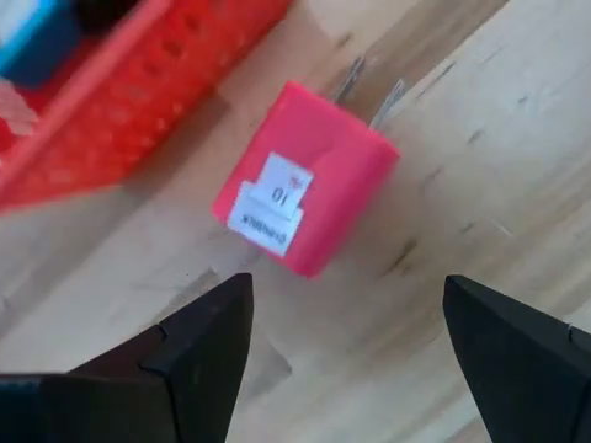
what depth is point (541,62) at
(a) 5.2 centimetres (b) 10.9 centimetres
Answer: (b) 10.9 centimetres
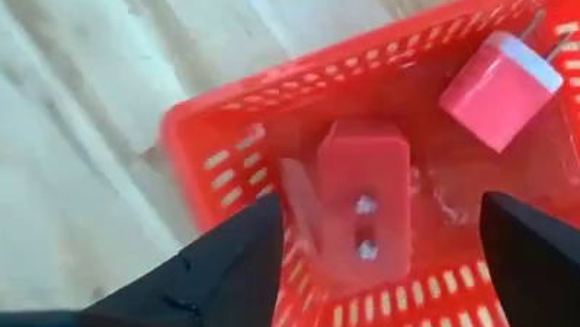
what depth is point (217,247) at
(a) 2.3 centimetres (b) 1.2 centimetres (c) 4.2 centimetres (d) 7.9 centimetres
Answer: (d) 7.9 centimetres
